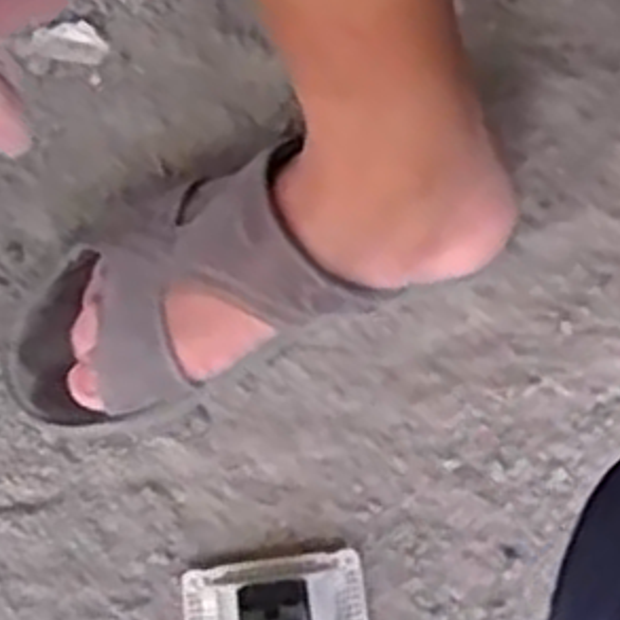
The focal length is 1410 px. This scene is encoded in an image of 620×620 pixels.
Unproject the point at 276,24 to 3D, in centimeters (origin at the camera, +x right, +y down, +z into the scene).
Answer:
(-1.3, -10.8, 53.1)

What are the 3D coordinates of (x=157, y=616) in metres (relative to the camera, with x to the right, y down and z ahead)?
(-0.070, 0.140, 0.649)

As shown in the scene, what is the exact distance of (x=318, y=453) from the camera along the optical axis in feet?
2.236

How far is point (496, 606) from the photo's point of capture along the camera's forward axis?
2.121ft

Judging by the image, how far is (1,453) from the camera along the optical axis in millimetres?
687

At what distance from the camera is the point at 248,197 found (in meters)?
0.658

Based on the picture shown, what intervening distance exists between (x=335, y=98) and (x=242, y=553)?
219 mm

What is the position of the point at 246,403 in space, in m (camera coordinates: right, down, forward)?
(-0.031, 0.046, 0.696)

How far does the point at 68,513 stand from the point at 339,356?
0.152 metres

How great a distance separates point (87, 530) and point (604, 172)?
0.324m

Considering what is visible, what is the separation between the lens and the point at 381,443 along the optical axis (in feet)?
2.238

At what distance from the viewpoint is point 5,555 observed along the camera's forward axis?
664 mm

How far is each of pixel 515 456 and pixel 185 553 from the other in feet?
0.539

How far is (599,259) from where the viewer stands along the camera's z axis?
2.383 feet

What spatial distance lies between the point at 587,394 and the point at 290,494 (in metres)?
0.155

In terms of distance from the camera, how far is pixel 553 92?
769mm

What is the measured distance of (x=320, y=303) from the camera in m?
0.653
